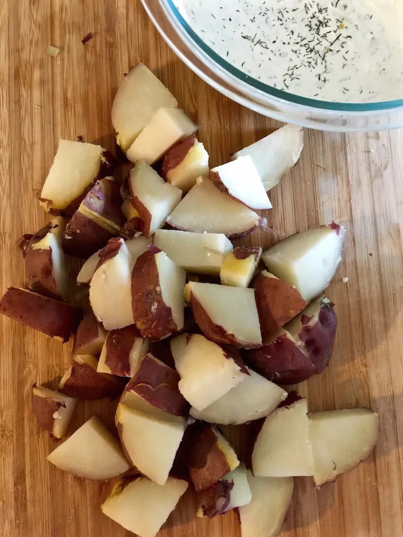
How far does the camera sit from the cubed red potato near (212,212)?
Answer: The cubed red potato near (212,212) sits 32.7 cm from the camera.
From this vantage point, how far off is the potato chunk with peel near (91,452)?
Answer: From where the picture was taken, the potato chunk with peel near (91,452) is about 32.3 cm away.
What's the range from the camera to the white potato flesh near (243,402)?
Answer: Measured from the camera, the white potato flesh near (243,402) is 31.8 cm away.
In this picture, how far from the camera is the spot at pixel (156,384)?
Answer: The spot at pixel (156,384) is at a depth of 30.8 cm.
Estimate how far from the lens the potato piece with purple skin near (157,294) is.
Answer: The range from the camera to the potato piece with purple skin near (157,294) is 30.4 cm.
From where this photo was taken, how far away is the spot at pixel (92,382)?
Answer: The range from the camera to the spot at pixel (92,382) is 32.4 cm.
